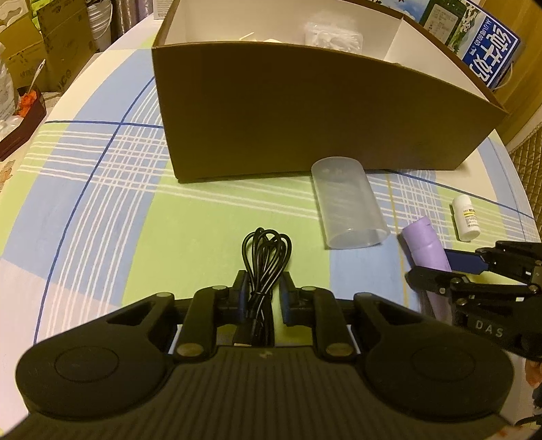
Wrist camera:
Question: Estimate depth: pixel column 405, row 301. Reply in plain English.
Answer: The estimated depth of pixel column 405, row 301 from the camera is 185 mm.

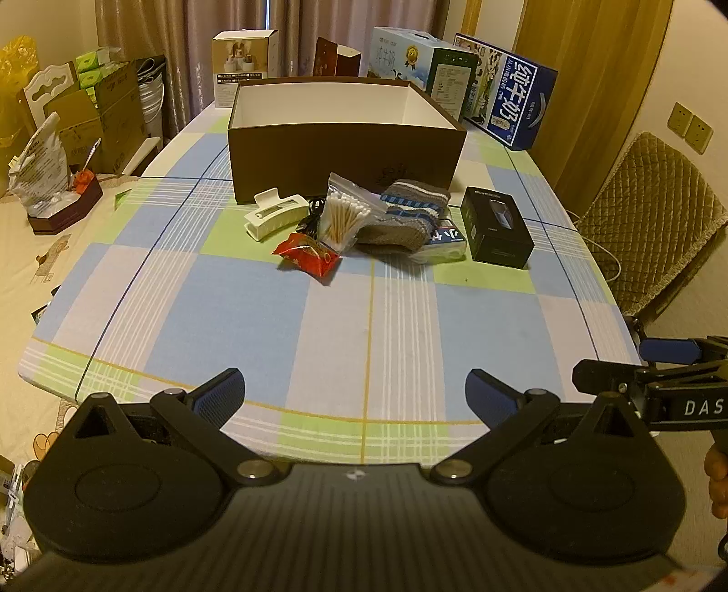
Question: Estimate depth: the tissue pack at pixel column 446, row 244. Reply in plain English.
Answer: The estimated depth of the tissue pack at pixel column 446, row 244 from the camera is 411 mm.

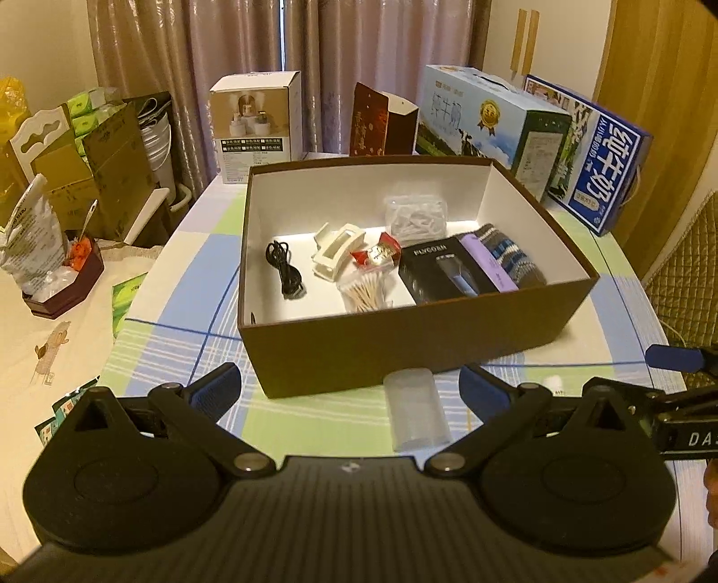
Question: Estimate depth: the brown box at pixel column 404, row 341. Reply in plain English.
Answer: The estimated depth of the brown box at pixel column 404, row 341 from the camera is 270 mm.

